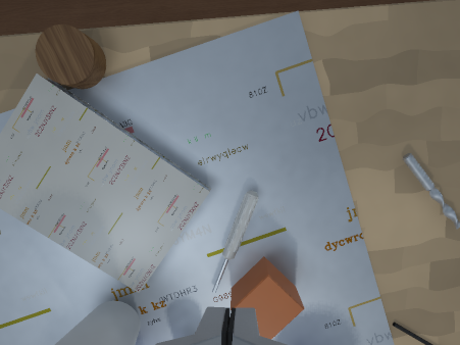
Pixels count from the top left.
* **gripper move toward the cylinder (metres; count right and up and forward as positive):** [-0.134, 0.154, 0.125]
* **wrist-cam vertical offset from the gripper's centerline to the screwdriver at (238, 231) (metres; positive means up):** 0.006
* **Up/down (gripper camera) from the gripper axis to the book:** up
